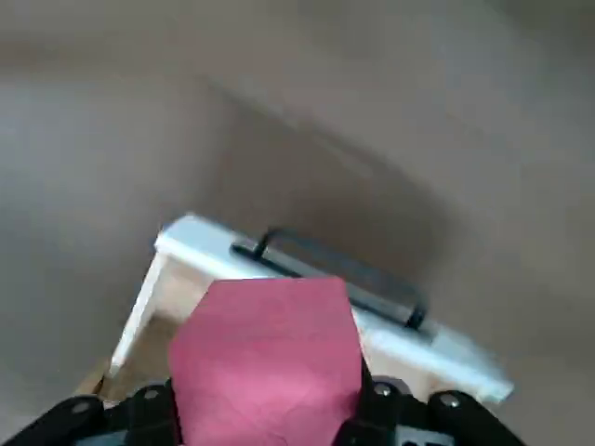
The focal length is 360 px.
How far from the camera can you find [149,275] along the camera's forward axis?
29.4 centimetres

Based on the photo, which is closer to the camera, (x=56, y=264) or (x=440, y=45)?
(x=440, y=45)

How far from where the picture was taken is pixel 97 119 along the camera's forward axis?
1.374ft

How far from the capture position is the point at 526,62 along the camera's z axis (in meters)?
0.399

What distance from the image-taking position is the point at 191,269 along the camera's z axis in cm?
34.5

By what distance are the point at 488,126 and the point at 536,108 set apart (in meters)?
0.057

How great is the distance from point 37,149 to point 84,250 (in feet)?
0.438

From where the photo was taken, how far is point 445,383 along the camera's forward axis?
1.247 feet

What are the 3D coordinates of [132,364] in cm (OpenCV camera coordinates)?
(-16.6, 14.0, 35.6)

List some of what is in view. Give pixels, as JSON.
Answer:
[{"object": "black wire handle", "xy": [339, 269]}]

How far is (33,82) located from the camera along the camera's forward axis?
1.339 ft

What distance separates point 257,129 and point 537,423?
1.922 feet

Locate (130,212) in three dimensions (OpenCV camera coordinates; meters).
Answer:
(-0.210, -0.015, 0.449)

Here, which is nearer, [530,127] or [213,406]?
[213,406]

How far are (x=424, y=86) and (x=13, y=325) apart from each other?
2.026 ft

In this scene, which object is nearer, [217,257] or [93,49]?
[217,257]

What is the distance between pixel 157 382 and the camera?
36.3 cm

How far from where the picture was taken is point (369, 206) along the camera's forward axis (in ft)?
1.462
